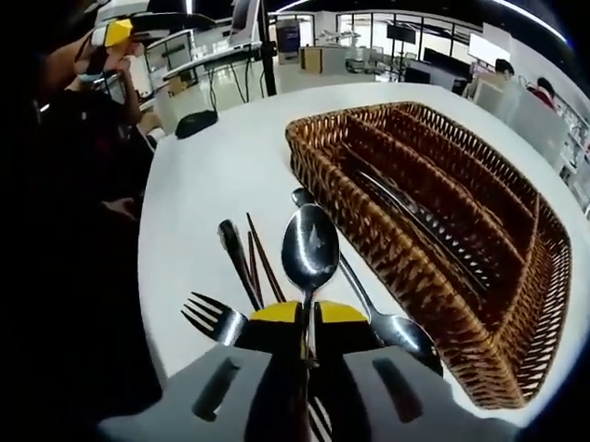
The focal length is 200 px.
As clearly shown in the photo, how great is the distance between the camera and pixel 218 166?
0.239 meters

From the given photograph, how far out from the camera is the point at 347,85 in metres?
0.452

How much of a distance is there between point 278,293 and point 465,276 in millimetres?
153

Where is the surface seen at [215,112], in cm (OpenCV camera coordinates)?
(-17.6, -23.1, 35.2)

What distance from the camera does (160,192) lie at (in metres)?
0.224

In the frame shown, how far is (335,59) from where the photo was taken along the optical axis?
3.471m

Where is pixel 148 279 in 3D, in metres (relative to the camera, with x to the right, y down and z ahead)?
(-0.143, 0.058, 0.145)

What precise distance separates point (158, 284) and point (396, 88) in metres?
0.717

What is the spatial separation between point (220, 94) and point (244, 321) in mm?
4553

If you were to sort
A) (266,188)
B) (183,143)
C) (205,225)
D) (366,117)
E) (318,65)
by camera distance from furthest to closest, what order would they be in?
(318,65), (183,143), (366,117), (266,188), (205,225)

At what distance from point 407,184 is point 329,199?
8.4 cm

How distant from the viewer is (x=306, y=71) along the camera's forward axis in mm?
4051

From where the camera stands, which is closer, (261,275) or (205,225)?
(261,275)

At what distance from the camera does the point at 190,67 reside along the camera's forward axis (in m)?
0.308

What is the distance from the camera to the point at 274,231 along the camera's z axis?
0.553 feet

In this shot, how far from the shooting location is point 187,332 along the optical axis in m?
0.113

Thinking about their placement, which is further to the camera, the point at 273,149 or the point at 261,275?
the point at 273,149

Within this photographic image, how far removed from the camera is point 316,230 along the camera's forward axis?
0.463 feet

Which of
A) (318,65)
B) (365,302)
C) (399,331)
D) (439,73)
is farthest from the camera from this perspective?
(318,65)

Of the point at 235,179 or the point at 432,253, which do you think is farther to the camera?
the point at 235,179

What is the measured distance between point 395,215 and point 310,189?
84mm

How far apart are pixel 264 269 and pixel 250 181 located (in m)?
0.110

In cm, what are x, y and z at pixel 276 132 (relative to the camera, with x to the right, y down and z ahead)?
(-3.1, -14.0, 28.7)
